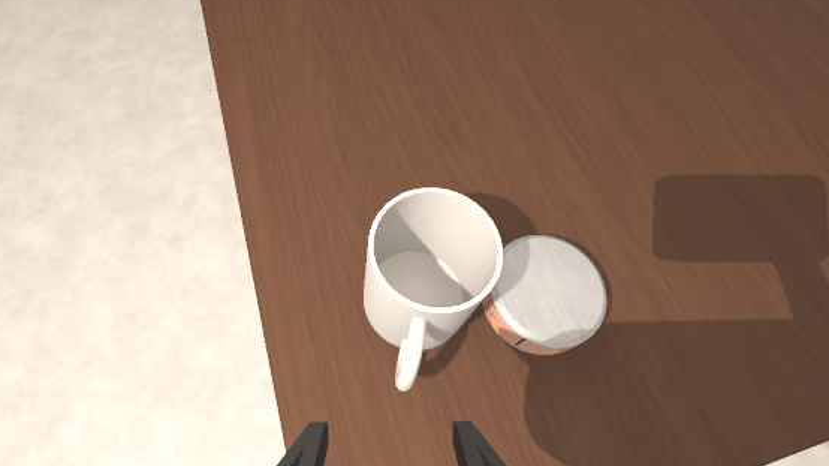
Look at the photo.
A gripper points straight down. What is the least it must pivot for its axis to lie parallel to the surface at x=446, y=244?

About 0 deg

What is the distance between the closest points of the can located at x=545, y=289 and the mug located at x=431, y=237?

About 0.011 m

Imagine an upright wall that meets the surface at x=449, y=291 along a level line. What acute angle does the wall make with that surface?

About 90 deg

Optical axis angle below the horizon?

About 64 deg

